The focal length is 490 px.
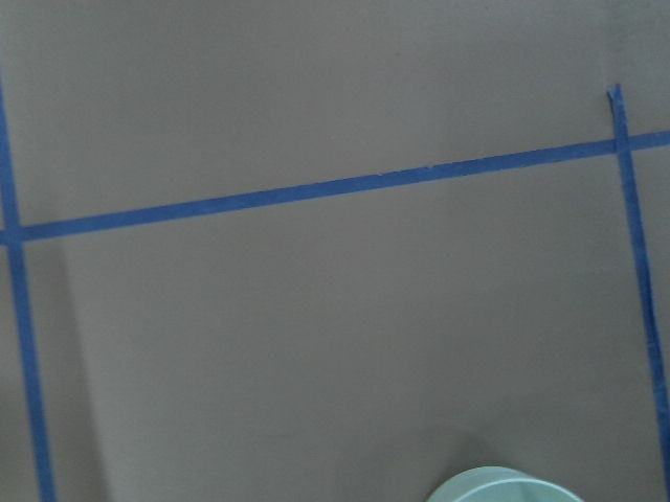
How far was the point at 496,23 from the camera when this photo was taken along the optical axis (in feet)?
1.072

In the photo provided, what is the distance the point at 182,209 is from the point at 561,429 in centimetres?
28.8

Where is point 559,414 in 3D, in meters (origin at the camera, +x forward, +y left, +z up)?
(0.324, -0.149, -0.107)

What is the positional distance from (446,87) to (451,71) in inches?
0.44

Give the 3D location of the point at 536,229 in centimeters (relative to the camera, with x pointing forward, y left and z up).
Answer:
(32.5, -13.4, 1.6)

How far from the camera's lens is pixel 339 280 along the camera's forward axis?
0.317 m

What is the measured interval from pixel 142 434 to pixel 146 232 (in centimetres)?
12.8

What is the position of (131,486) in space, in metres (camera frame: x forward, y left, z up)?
(0.306, 0.129, -0.147)

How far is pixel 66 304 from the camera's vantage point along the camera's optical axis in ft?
1.003

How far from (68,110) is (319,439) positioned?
0.868ft

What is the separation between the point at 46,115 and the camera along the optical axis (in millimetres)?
307

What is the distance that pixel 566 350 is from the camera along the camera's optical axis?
0.325 metres

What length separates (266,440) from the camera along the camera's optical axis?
0.312 m

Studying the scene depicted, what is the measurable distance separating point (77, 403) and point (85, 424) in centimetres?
1.4

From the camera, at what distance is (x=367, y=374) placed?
31.7cm

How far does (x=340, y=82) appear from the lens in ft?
1.048

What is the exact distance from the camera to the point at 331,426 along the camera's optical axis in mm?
315

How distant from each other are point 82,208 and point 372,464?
0.248 meters

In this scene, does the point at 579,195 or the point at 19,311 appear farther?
the point at 579,195
